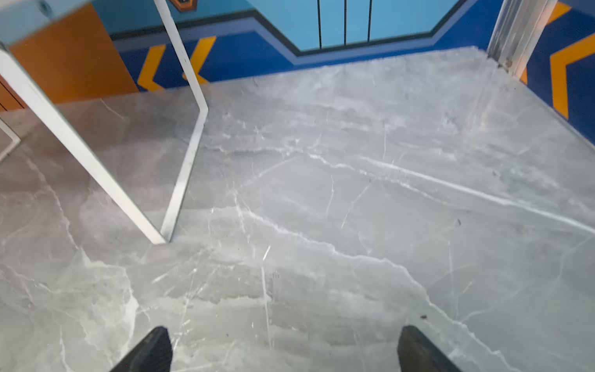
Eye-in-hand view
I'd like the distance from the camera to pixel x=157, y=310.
18.4 cm

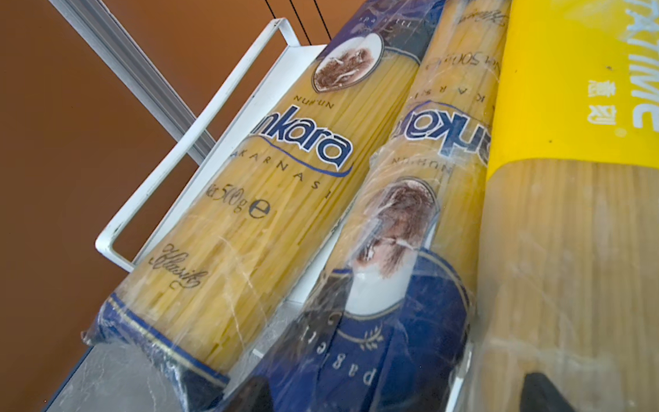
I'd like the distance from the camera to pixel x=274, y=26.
31.4 cm

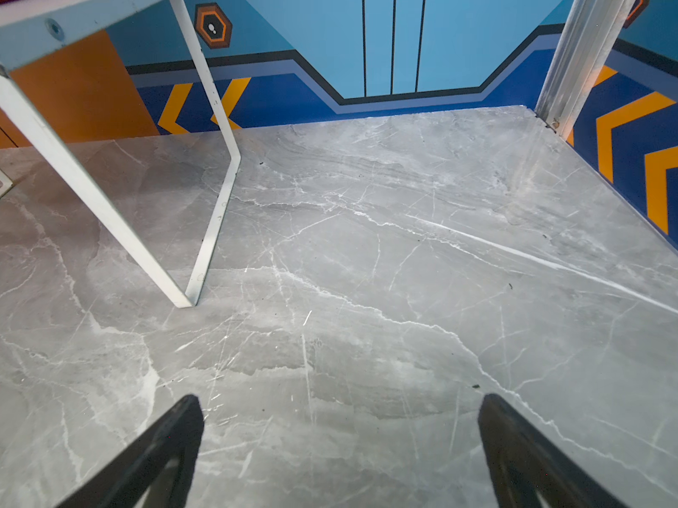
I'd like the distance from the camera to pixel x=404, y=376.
17.3 cm

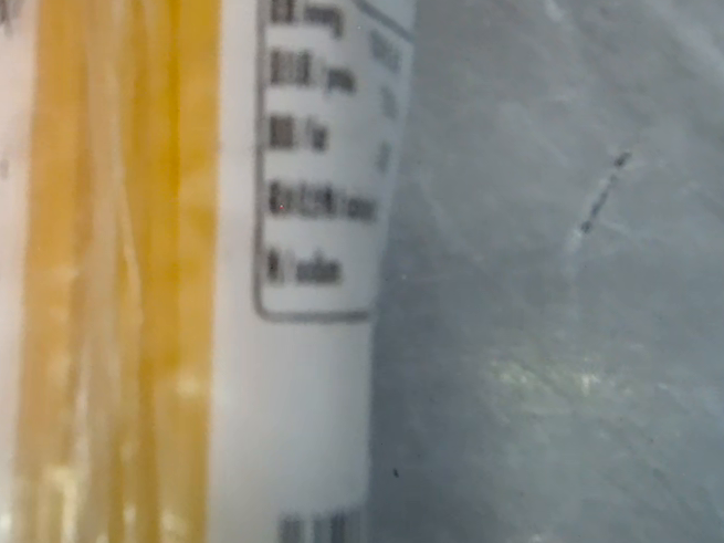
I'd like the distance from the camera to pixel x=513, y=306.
12.7 cm

